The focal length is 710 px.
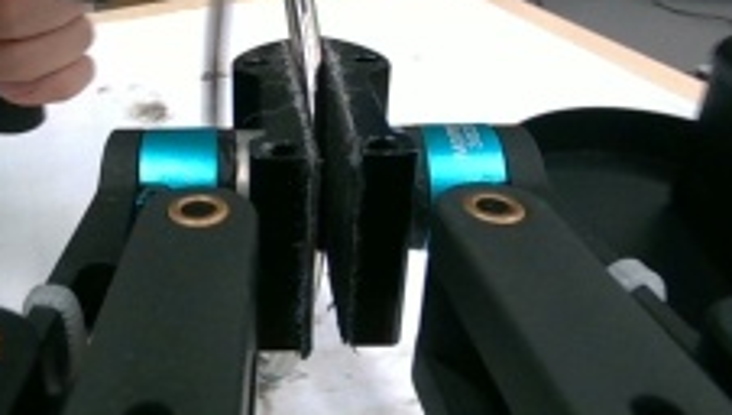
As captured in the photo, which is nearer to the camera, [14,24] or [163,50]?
[14,24]

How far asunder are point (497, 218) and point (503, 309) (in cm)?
1.6

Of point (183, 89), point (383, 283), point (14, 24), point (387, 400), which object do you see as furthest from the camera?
point (183, 89)

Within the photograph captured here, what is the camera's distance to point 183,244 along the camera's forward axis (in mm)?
68

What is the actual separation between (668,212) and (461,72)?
186 millimetres

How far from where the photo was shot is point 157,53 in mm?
524

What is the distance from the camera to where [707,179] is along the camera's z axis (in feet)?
1.20

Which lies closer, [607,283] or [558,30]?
[607,283]

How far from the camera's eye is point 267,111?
0.313 ft

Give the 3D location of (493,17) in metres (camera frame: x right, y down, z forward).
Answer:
(0.109, -0.166, 0.625)

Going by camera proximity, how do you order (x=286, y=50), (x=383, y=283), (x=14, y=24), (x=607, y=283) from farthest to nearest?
(x=14, y=24) > (x=286, y=50) > (x=383, y=283) > (x=607, y=283)

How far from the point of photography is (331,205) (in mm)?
100

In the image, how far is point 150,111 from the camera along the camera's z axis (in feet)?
1.47

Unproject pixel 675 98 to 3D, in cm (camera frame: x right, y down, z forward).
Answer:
(20.9, -7.6, 51.8)

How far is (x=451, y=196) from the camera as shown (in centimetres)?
8.0

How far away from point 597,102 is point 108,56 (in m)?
0.35

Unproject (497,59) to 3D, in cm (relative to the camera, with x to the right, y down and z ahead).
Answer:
(9.8, -11.3, 55.0)

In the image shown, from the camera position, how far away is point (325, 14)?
0.62 metres

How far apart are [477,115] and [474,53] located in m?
0.10

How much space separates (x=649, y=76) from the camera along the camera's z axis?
21.62 inches

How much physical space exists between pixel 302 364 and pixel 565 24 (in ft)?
1.51

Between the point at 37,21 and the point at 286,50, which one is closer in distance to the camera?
the point at 286,50

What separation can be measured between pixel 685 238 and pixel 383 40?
0.28 meters
